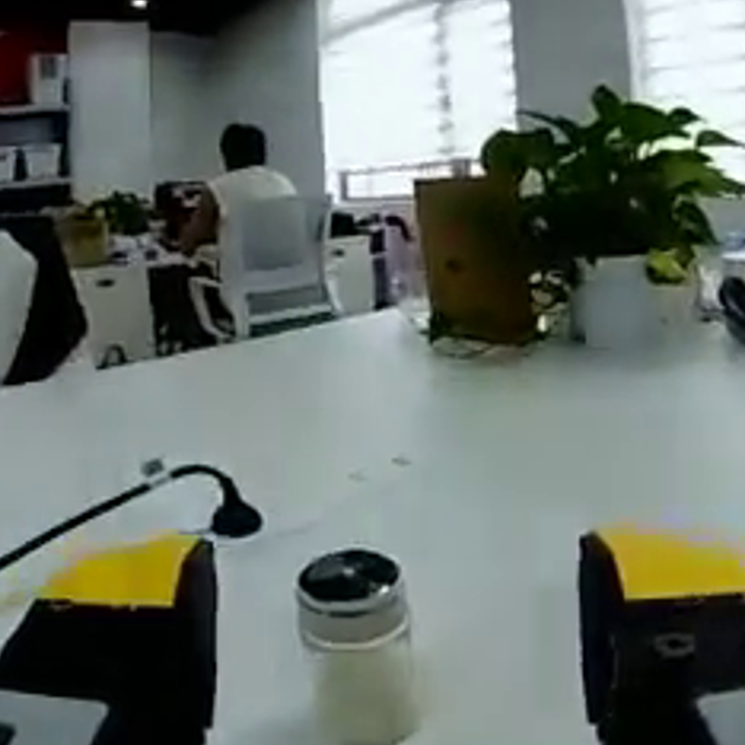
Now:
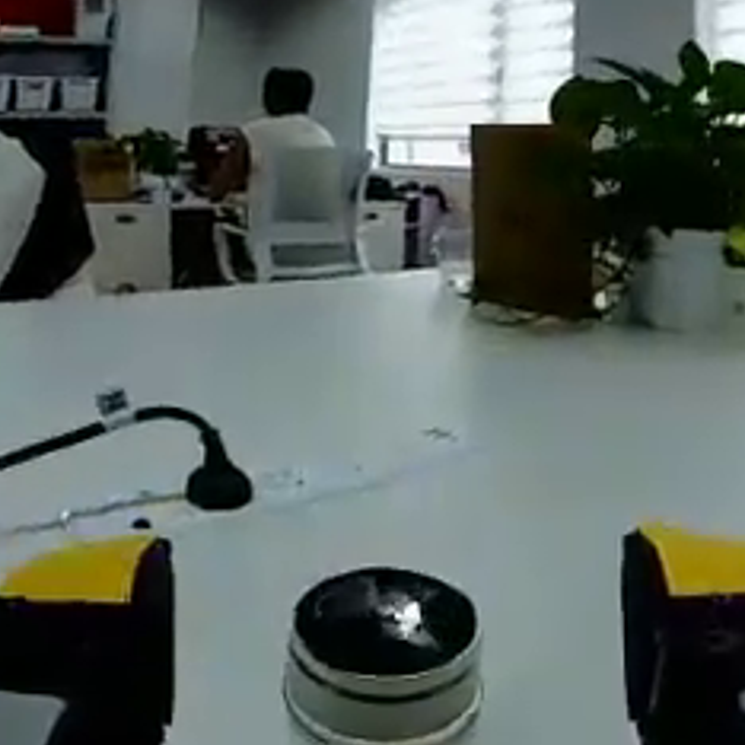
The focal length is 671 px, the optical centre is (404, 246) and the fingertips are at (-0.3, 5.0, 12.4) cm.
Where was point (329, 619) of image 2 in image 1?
[322, 578]
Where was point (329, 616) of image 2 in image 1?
[323, 578]
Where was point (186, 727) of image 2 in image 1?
[221, 724]
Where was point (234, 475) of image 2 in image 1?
[246, 510]
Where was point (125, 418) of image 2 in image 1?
[163, 478]
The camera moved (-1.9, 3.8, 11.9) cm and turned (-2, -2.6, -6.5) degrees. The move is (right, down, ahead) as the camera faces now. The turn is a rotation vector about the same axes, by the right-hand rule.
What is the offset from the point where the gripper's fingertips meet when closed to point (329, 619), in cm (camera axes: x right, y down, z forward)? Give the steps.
Same point in image 1: (322, 578)
Lens distortion: too large to triangulate
Estimated depth ≈ 13.0 cm
Right of the camera ≈ -1.6 cm
Down from the camera ≈ 8.2 cm
From the fingertips = (right, down, depth) - fingertips = (-1.6, 8.2, 13.0) - (-0.3, 5.0, 12.4) = (-1.3, 3.2, 0.6) cm
Between the fingers? no
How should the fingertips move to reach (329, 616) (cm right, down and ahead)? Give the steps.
Same point in image 1: (323, 578)
Lens distortion: too large to triangulate
Estimated depth ≈ 13.1 cm
Right of the camera ≈ -1.6 cm
Down from the camera ≈ 8.1 cm
From the fingertips = (right, down, depth) - fingertips = (-1.6, 8.1, 13.1) - (-0.3, 5.0, 12.4) = (-1.3, 3.1, 0.7) cm
Between the fingers? no
